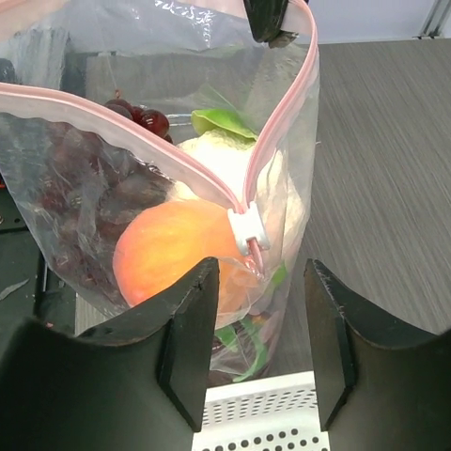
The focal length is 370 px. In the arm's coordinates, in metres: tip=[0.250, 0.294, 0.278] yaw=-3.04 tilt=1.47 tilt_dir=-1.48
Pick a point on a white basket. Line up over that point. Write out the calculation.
White basket: at (267, 413)
Going straight down, the gripper lands at: (234, 388)
Gap right in the picture ≈ 0.032 m
Gap up in the picture ≈ -0.024 m
Picture right, in the arm's axes = (cos(yaw), sin(yaw)) = (cos(-3.04), sin(-3.04)) = (-0.995, -0.101)
Picture up, in the arm's axes = (-sin(yaw), cos(yaw)) = (0.101, -0.995)
Move = gap right · picture right + gap up · picture up = 0.032 · (-0.995, -0.101) + (-0.024) · (0.101, -0.995) = (-0.034, 0.021) m
Goal = tip + move = (0.250, 0.294) + (-0.034, 0.021) = (0.216, 0.315) m
Length of the move = √((-0.034)² + 0.021²) = 0.040 m
Lined up already (within 0.02 m)? 0.040 ≥ 0.02, so no
